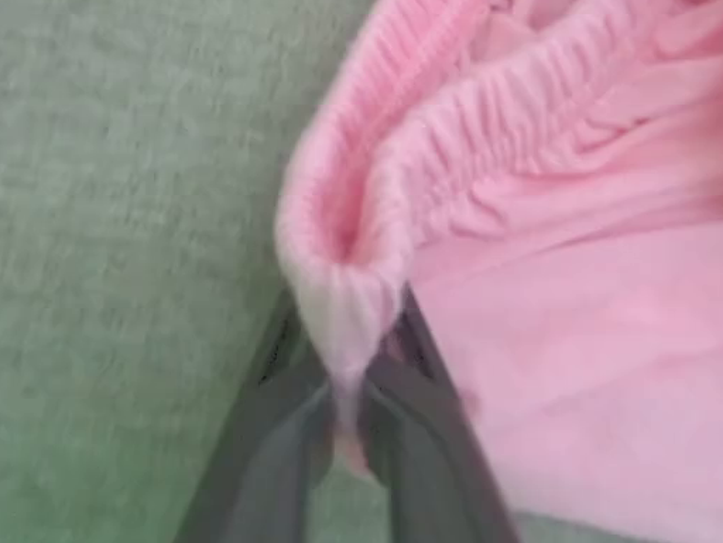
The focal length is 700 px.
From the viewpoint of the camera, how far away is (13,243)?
99 mm

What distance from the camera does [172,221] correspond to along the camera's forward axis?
0.105 metres

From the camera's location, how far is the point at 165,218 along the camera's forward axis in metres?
0.105

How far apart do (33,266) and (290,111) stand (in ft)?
0.151

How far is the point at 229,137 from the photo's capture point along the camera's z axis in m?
0.108

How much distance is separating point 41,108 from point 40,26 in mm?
13

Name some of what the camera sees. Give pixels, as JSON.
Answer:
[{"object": "gathered waistband", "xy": [465, 96]}]

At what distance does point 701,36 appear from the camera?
126 mm

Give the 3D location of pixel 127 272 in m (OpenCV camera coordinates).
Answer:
(-0.036, 0.000, 0.103)

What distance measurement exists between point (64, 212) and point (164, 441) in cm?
3.7

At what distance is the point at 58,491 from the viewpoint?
3.91 inches

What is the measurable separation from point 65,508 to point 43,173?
4.9 cm

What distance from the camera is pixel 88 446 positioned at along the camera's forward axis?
3.96 inches

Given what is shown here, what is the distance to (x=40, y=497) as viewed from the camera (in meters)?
0.099

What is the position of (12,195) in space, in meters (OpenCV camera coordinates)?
(-0.052, -0.011, 0.099)
